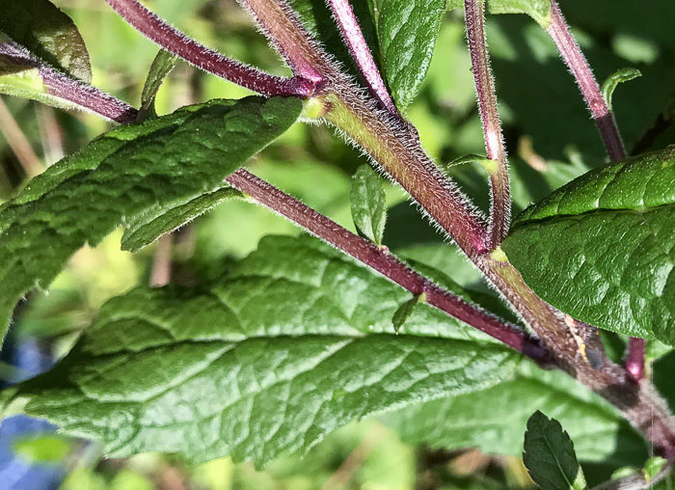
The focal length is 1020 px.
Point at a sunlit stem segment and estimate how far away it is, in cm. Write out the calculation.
Location: (385, 262)
Edges: (231, 176), (550, 361)
Size in the image = sqrt((550 - 231)^2 + (361 - 176)^2) = 369 px
Real size ≈ 5.1 cm
Depth = focal length * real size / size in the image = 1020 * 5.1 / 369 = 14.1 cm
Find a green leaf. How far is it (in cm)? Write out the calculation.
Location: (511, 418)
Edges: (386, 416), (629, 425)
Size in the image = sqrt((629 - 386)^2 + (425 - 416)^2) = 243 px
Real size ≈ 4.3 cm
Depth = focal length * real size / size in the image = 1020 * 4.3 / 243 = 18.0 cm
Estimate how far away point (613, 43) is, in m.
0.217
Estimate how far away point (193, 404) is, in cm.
15.3
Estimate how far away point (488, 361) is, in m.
0.151
